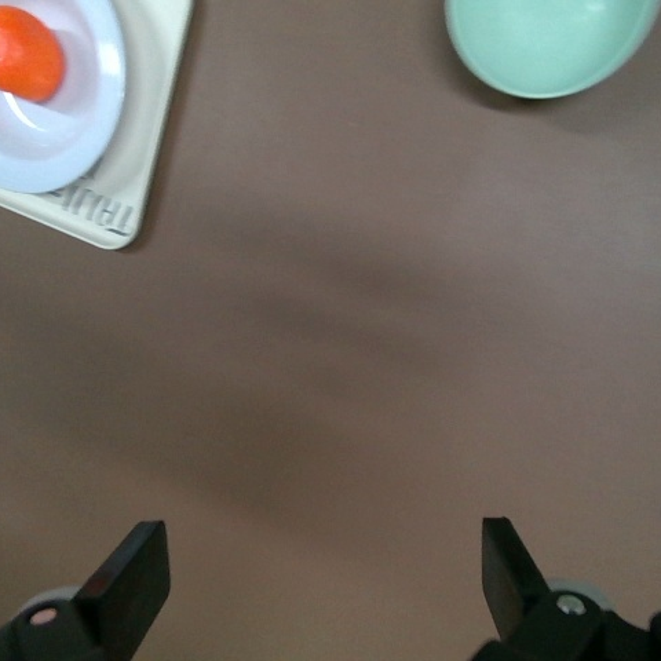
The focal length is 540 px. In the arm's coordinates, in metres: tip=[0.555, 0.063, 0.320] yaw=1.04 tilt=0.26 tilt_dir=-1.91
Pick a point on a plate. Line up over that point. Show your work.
Plate: at (533, 48)
Going straight down, the gripper lands at: (436, 342)
Error right in the picture ≈ 0.071 m
Error up in the picture ≈ 0.232 m
Picture right, in the arm's axes = (cos(yaw), sin(yaw)) = (cos(1.04), sin(1.04)) = (0.506, 0.862)
Picture up, in the arm's axes = (-sin(yaw), cos(yaw)) = (-0.862, 0.506)
Move = error right · picture right + error up · picture up = 0.071 · (0.506, 0.862) + 0.232 · (-0.862, 0.506) = (-0.164, 0.179) m
New position = tip + move = (0.555, 0.063) + (-0.164, 0.179) = (0.391, 0.242) m
Length of the move = √((-0.164)² + 0.179²) = 0.243 m
Lined up before moving (within 0.02 m)? 0.243 ≥ 0.02, so no
